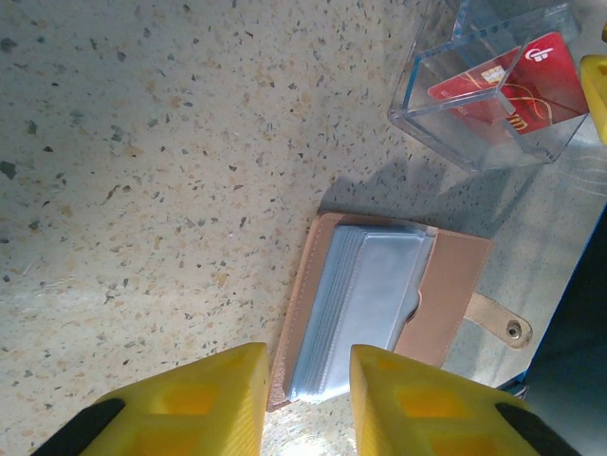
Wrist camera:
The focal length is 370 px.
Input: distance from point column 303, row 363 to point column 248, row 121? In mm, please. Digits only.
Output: 118
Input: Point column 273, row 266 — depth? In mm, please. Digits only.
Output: 161
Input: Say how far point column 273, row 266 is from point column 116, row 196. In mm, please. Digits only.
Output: 72
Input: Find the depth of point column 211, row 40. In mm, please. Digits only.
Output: 112
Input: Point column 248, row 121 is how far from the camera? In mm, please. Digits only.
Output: 130
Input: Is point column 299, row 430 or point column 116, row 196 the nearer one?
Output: point column 116, row 196
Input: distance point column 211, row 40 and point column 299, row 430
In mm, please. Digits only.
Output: 212
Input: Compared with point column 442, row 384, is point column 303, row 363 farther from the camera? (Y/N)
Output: Y
